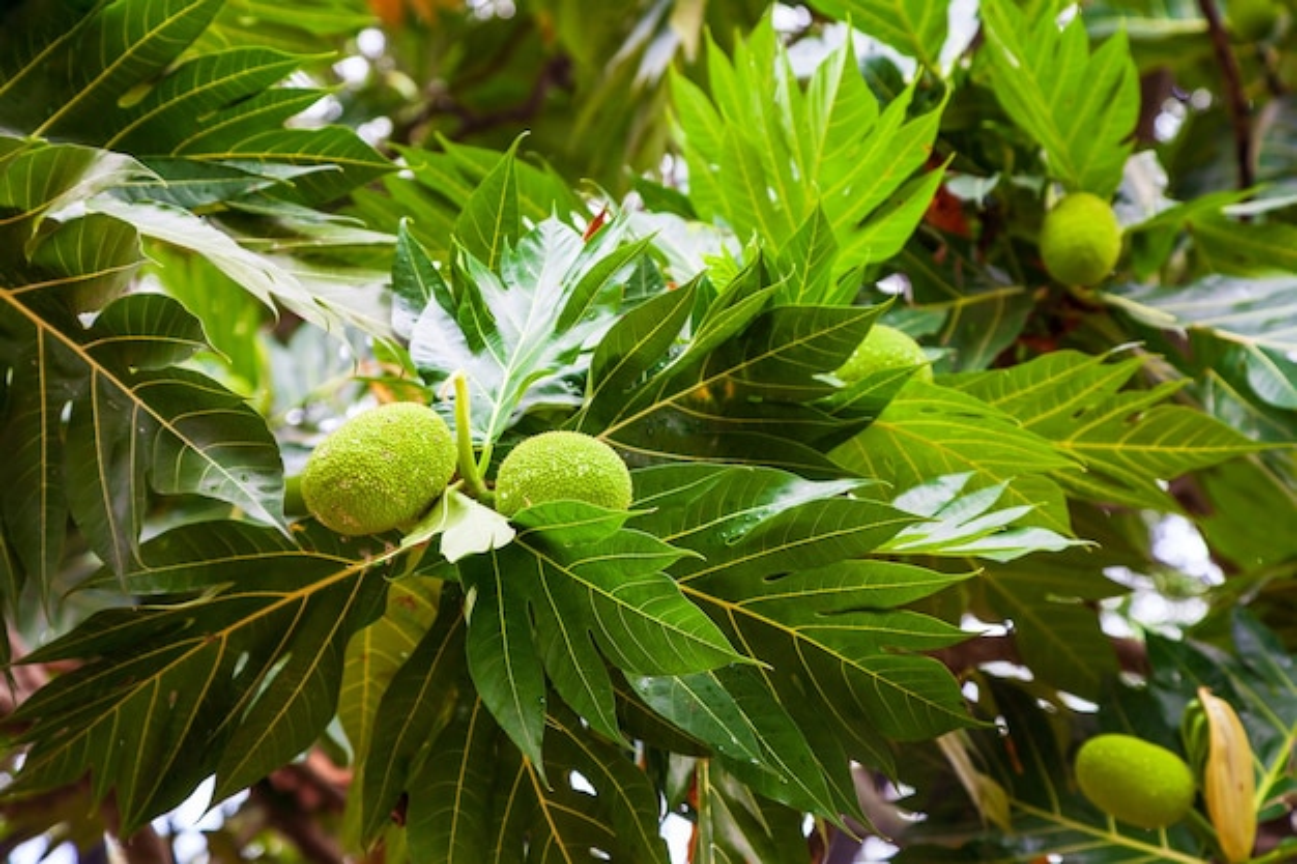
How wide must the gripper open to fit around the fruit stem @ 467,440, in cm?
That'd be about 1cm.

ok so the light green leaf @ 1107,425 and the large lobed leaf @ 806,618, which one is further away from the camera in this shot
The light green leaf is deeper.

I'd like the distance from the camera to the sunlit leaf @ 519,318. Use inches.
The sunlit leaf @ 519,318 sits about 73in away.

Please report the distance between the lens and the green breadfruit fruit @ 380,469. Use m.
It's 1.66m away.

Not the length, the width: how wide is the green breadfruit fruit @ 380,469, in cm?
Maybe 8cm.

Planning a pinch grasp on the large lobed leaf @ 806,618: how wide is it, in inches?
Approximately 10in.

